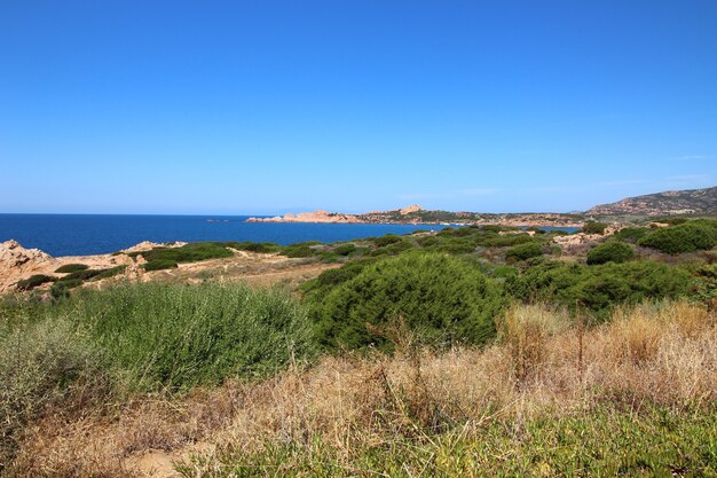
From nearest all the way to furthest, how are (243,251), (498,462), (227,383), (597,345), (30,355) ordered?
(498,462) → (30,355) → (227,383) → (597,345) → (243,251)

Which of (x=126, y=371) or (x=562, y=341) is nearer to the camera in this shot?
(x=126, y=371)

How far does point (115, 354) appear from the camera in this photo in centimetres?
494

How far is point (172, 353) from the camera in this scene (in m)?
5.06

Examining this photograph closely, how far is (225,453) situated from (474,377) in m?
2.39

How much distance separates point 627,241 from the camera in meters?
25.5

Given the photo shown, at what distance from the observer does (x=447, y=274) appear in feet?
23.8

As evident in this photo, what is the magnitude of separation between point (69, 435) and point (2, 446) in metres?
0.42

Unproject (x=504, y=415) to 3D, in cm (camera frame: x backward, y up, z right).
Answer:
(-350, -141, 117)

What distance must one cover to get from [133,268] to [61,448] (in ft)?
75.1

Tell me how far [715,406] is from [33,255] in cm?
3413

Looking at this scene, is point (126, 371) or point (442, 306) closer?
point (126, 371)

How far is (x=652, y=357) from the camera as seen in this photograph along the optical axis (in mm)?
5102

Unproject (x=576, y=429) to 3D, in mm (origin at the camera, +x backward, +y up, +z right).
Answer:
(-3119, -1354, 1554)

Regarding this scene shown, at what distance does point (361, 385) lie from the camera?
152 inches

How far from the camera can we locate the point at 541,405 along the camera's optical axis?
145 inches

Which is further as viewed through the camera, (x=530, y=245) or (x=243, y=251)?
(x=243, y=251)

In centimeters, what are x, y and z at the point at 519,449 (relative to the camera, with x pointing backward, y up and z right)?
(-278, -134, 102)

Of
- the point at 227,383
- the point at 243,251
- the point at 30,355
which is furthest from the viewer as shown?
the point at 243,251

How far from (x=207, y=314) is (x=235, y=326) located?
0.39 meters

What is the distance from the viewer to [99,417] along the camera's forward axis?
3.94m

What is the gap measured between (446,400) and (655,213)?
261 feet

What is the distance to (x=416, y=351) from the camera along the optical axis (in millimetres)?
4688
